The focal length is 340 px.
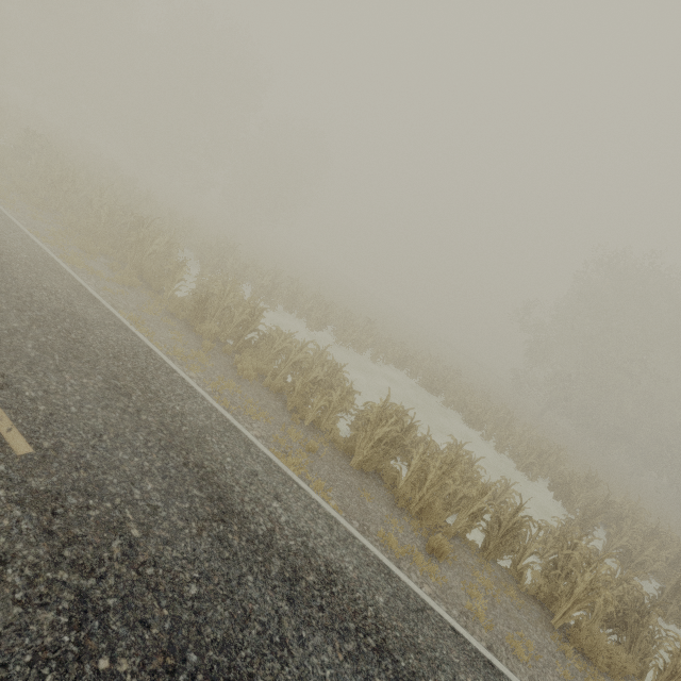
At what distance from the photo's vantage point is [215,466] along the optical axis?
20.0ft

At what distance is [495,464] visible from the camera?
17.6 metres

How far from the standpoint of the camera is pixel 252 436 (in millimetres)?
7559

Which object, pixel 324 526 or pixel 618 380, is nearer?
pixel 324 526

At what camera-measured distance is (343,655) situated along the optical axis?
4.37m

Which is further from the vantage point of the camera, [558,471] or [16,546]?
[558,471]

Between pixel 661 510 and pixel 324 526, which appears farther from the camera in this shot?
pixel 661 510

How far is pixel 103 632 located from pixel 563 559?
10.1 m

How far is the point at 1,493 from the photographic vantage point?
394 centimetres

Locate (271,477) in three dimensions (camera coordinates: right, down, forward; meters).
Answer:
(-1.35, 2.69, 6.69)

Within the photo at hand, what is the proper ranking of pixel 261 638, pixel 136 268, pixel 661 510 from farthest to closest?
pixel 661 510 → pixel 136 268 → pixel 261 638

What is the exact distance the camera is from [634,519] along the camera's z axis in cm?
1456

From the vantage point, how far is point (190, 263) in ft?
63.4

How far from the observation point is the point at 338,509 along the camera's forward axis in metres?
7.18

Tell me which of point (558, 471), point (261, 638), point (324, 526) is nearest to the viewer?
point (261, 638)

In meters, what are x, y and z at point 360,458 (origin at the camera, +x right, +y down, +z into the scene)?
(0.51, 3.08, 8.91)

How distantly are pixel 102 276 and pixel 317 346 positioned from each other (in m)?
7.56
